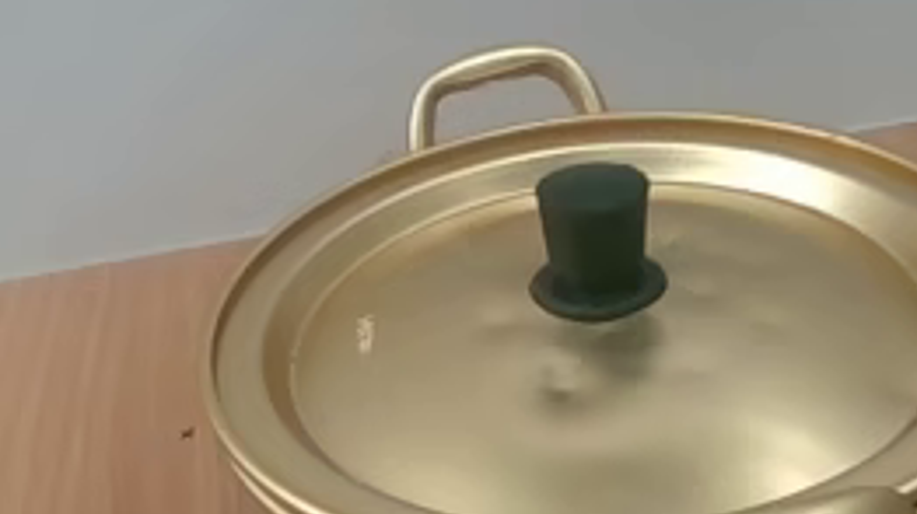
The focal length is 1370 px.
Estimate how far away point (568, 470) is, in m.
0.248
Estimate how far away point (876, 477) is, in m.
0.237
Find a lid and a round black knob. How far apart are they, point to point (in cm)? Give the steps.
Lid: at (547, 344), depth: about 27.7 cm
Round black knob: at (593, 277), depth: about 27.9 cm
Offset in the image plane: about 1.7 cm
Depth offset = 27.9 - 27.7 = 0.2 cm
Straight-line distance = sqrt(offset in the image plane^2 + depth offset^2) = sqrt(1.7^2 + 0.2^2) = 1.7 cm
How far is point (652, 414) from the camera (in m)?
0.257
